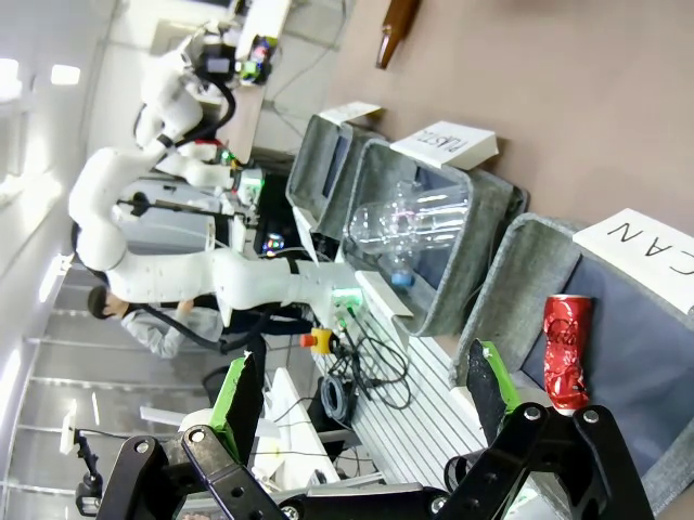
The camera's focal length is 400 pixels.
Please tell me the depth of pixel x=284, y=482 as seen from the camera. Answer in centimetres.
About 117.8 centimetres from the camera.
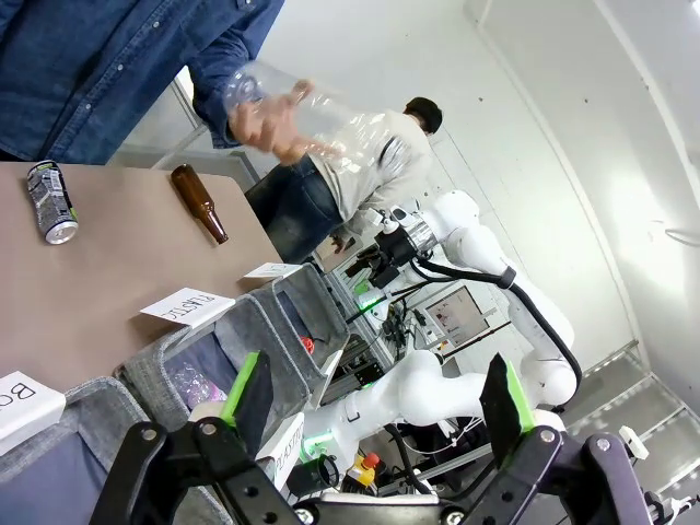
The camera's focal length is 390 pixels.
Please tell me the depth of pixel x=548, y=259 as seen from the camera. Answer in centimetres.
About 353.2 centimetres from the camera.
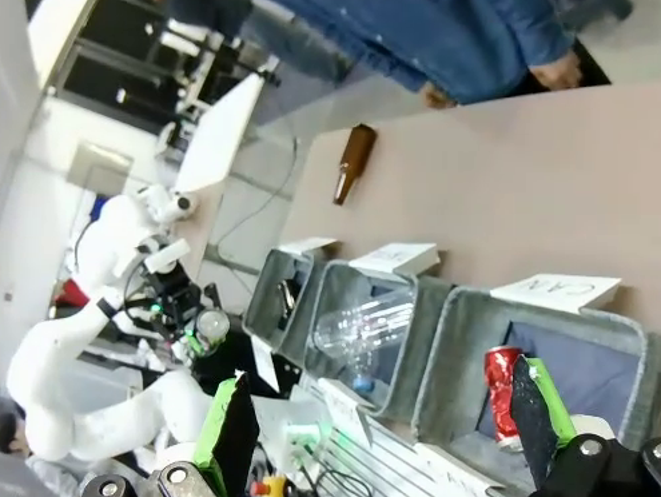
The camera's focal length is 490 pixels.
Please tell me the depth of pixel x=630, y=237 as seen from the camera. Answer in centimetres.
About 53.6 centimetres from the camera.
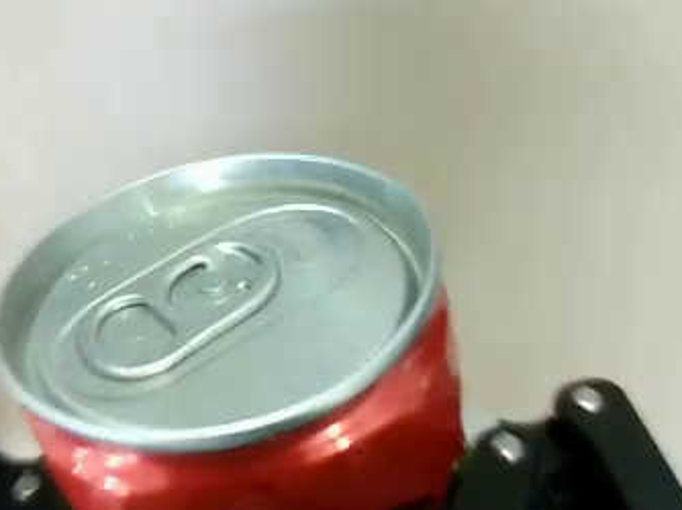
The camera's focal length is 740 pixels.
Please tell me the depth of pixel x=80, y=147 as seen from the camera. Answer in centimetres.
About 22.9 centimetres from the camera.
